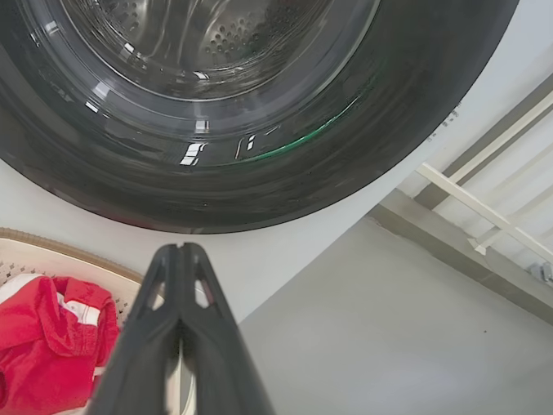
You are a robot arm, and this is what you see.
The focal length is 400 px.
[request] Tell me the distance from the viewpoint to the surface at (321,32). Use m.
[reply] 0.347 metres, roughly.
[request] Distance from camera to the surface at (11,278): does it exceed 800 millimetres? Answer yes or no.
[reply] No
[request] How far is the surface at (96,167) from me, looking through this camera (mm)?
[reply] 350 millimetres or so.
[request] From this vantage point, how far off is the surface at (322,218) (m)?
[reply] Maybe 0.475 metres.
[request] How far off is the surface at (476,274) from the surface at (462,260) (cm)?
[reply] ~8.0 centimetres
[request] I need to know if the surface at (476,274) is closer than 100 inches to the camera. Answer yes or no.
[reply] Yes
